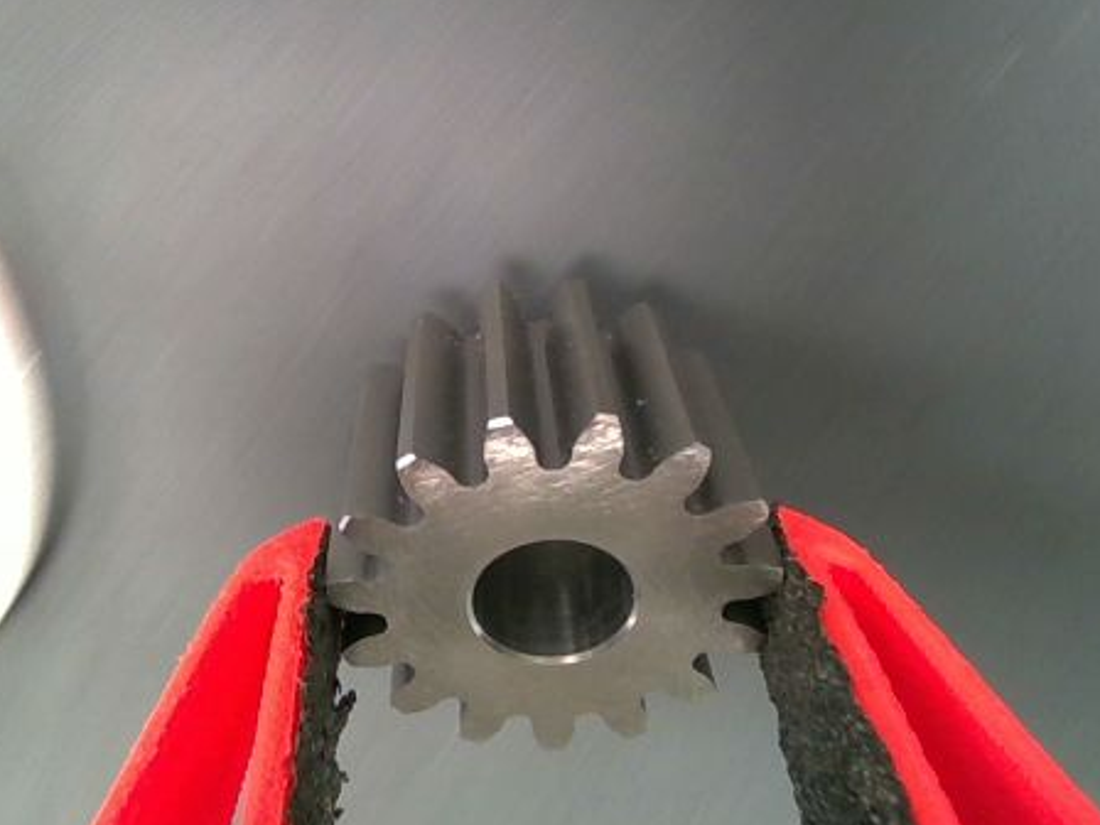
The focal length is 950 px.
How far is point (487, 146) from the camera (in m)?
0.101
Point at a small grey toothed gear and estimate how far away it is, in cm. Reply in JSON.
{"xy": [556, 521], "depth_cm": 8.0}
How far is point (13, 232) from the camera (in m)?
0.105
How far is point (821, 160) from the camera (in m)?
0.100
